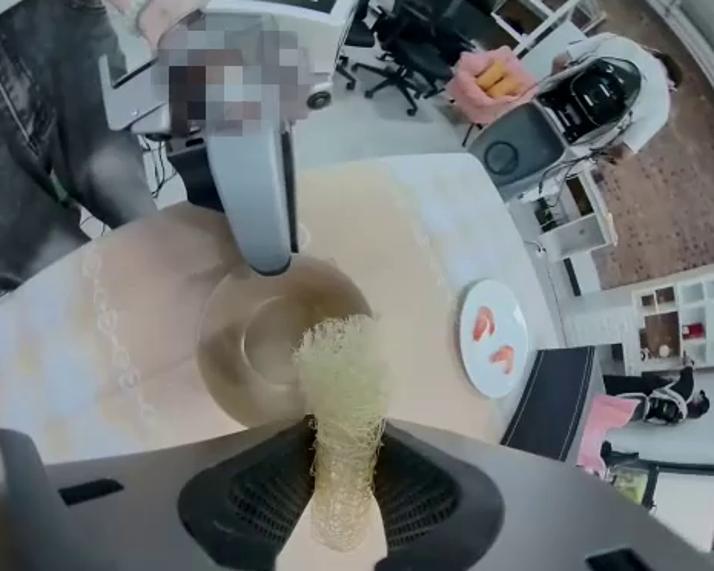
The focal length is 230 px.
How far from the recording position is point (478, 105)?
1.552 m

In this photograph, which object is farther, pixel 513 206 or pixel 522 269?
pixel 513 206

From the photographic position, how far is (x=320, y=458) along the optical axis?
0.269 feet

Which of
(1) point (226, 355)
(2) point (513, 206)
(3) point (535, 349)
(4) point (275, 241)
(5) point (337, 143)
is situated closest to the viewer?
(4) point (275, 241)

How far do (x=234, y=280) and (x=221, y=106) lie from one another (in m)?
0.096

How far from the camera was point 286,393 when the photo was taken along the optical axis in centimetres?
16.2

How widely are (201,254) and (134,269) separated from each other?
0.060 meters

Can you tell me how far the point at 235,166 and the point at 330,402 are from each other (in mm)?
111

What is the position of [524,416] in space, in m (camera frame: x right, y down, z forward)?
(0.239, 0.179, 0.260)

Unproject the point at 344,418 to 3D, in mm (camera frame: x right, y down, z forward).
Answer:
(-4, 51, 80)

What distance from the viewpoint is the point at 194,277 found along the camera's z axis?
165 mm

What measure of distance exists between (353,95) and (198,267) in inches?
75.13

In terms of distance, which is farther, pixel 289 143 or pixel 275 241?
pixel 289 143

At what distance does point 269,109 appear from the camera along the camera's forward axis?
0.284 feet

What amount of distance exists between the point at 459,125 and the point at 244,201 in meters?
2.669

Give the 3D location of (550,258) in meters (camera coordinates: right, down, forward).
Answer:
(2.147, -0.333, 2.193)

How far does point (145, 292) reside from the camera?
0.145 metres

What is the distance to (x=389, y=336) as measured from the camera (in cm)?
22.3

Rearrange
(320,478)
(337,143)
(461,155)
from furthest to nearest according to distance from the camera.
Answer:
1. (337,143)
2. (461,155)
3. (320,478)

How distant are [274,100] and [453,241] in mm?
269

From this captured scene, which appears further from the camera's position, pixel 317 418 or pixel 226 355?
pixel 226 355

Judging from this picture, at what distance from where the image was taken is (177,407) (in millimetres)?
135

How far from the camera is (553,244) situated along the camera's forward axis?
7.175 feet
